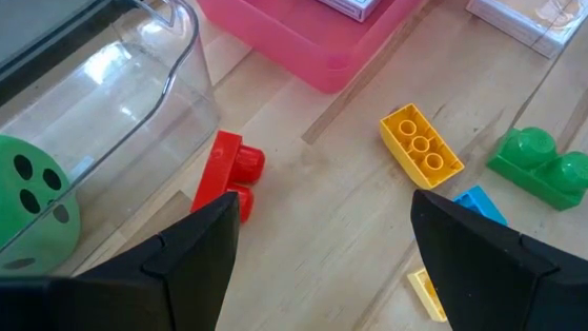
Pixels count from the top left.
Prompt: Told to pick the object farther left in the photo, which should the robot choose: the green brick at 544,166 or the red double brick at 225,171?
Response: the red double brick

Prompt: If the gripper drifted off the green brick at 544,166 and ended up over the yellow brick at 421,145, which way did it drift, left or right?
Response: left

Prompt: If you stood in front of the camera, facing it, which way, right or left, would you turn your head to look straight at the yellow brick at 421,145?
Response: left

